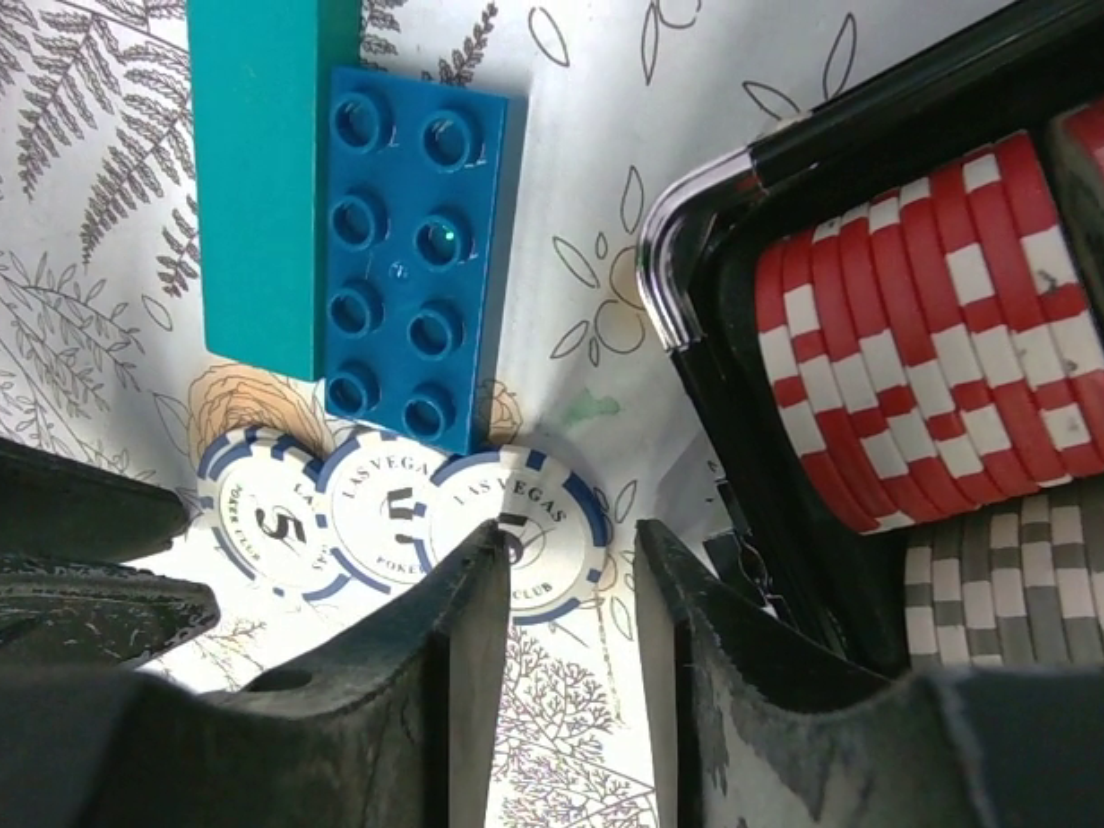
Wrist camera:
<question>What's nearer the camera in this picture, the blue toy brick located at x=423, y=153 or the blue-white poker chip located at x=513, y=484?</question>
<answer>the blue toy brick</answer>
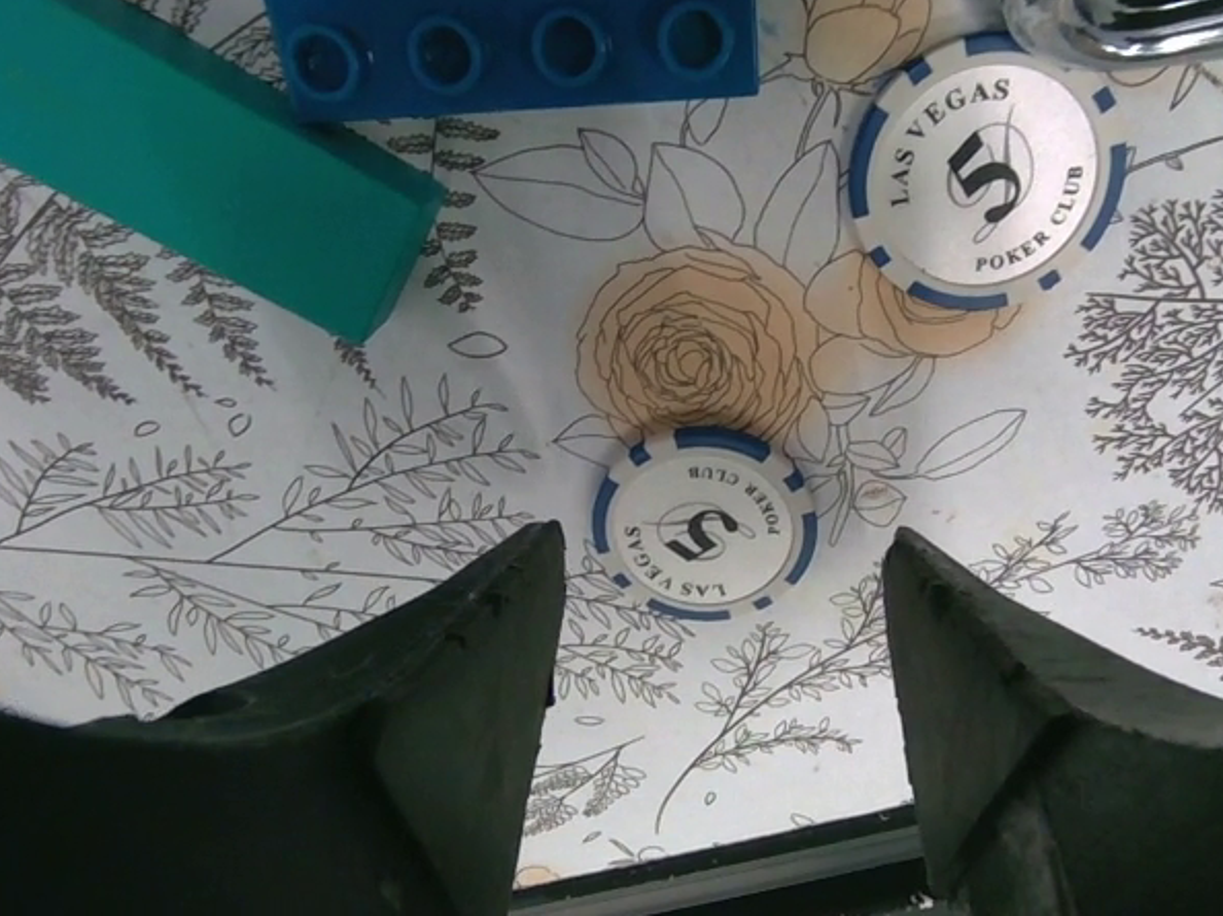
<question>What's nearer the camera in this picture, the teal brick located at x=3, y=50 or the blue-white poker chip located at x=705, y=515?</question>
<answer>the teal brick</answer>
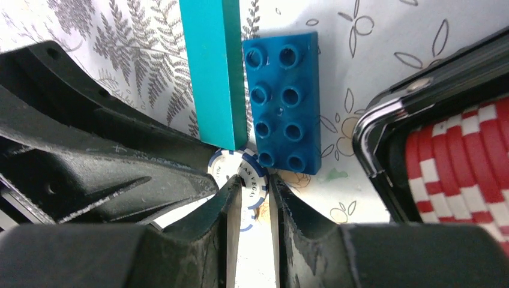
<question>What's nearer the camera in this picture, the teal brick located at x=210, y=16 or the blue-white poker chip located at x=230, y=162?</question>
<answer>the teal brick</answer>
